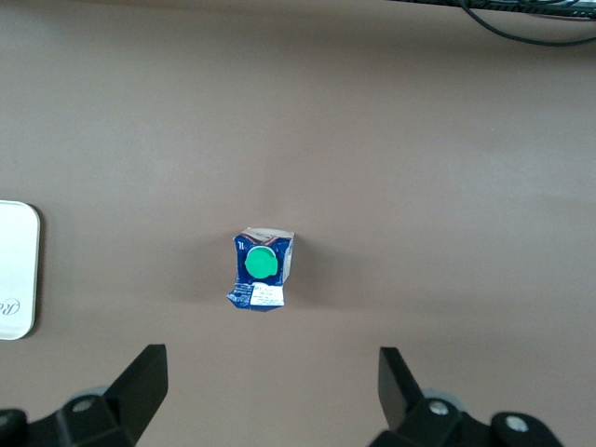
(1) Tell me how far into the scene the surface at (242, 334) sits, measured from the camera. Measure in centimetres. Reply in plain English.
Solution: Somewhere near 57.7 centimetres.
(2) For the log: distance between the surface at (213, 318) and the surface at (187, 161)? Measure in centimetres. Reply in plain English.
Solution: roughly 25.4 centimetres
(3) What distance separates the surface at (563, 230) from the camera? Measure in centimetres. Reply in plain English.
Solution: About 57.0 centimetres.
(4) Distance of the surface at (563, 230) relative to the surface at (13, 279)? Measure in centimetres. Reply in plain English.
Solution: About 87.9 centimetres apart.
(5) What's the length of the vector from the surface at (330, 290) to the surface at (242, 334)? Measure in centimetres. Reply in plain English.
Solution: Looks like 15.8 centimetres.
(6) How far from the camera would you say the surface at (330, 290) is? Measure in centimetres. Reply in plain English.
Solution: I'd say 57.4 centimetres.
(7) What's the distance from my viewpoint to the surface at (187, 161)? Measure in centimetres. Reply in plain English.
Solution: That's 56.6 centimetres.
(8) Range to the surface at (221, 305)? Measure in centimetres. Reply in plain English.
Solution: Somewhere near 57.5 centimetres.
